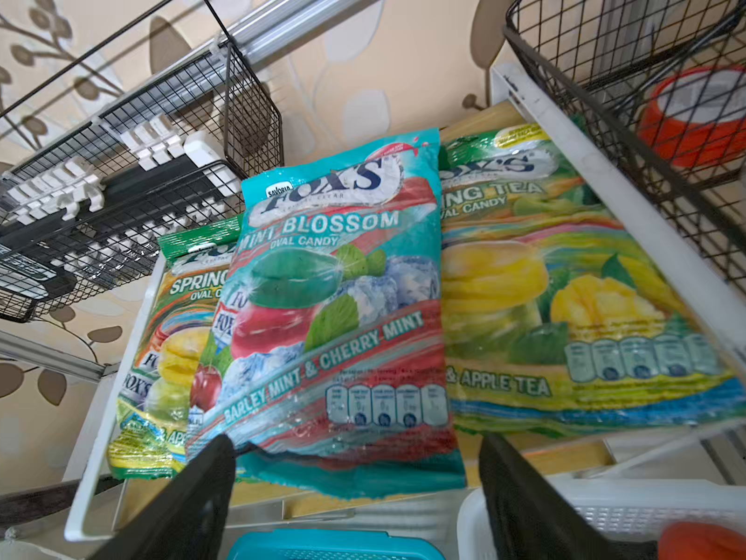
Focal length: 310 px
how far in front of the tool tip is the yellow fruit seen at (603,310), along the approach 0.03m
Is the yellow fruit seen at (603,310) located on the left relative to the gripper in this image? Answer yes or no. No
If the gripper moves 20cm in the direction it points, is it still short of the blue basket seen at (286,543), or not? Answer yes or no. No
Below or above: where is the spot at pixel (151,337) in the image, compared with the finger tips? Above
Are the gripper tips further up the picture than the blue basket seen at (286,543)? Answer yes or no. Yes
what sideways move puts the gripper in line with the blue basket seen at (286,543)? 0.08m left
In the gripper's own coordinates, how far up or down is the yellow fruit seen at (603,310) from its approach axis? 0.03m up
